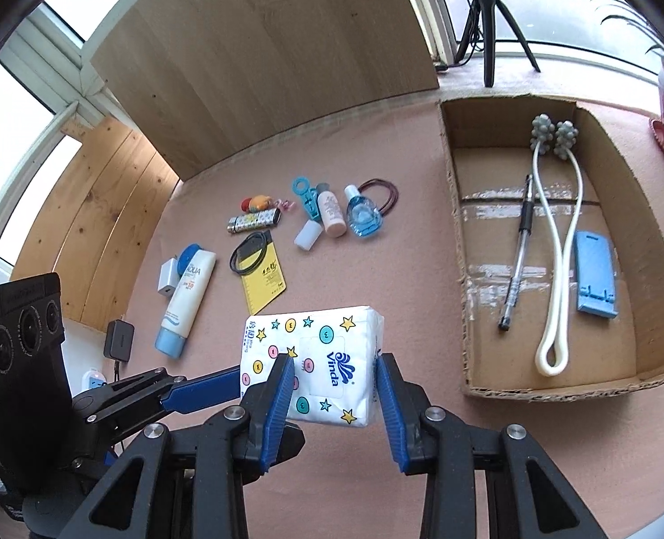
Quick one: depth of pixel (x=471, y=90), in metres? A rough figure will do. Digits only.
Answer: 0.31
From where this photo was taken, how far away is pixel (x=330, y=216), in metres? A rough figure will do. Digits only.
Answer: 0.26
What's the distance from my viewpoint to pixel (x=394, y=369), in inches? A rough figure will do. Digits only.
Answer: 4
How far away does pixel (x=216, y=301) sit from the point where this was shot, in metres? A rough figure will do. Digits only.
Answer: 0.31
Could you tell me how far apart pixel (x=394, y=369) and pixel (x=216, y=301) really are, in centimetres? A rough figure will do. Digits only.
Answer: 26
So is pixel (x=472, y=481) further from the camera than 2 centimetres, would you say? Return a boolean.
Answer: true
